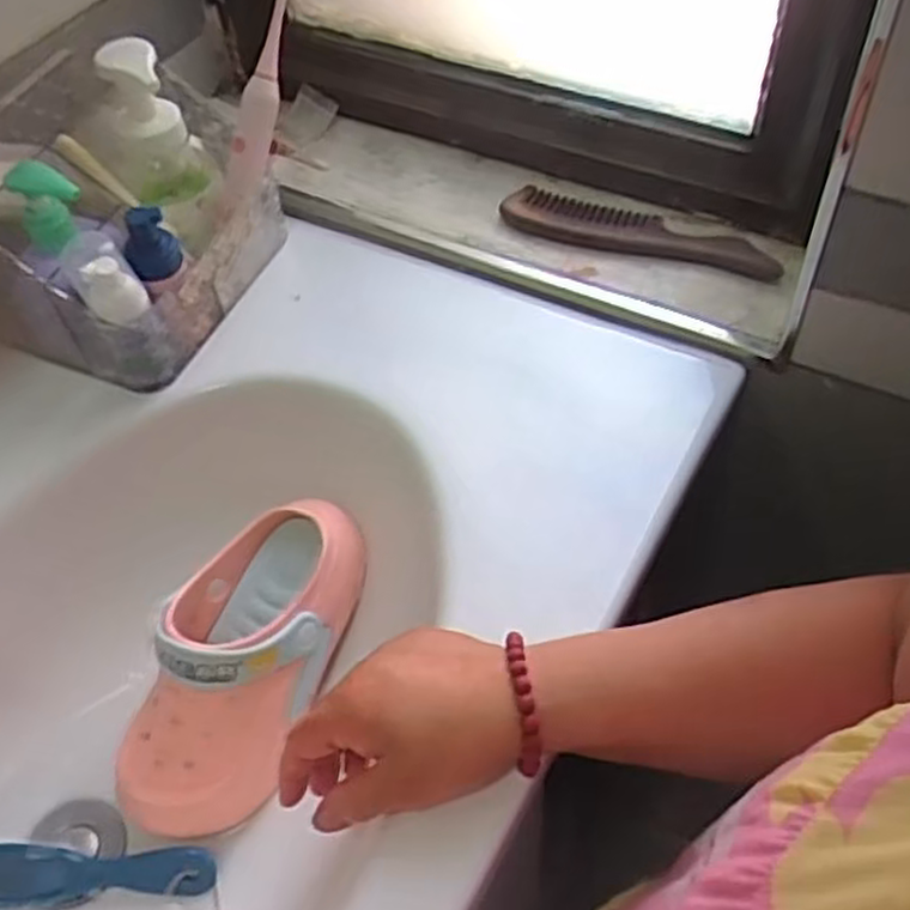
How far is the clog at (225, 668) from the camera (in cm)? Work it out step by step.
Edges: (313, 499), (159, 837)
True size ≈ 22.7 cm
Apparent size = √((313 − 159)² + (837 − 499)²) = 371 px
Focal length ≈ 910 px
Distance from the camera = focal length × true size ÷ apparent size = 910 × 22.7 ÷ 371 = 55.7 cm
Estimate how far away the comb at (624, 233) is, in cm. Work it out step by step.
Edges: (500, 202), (784, 270)
True size ≈ 20.2 cm
Apparent size = √((784 − 500)² + (270 − 202)²) = 292 px
Distance from the camera = focal length × true size ÷ apparent size = 910 × 20.2 ÷ 292 = 63.0 cm
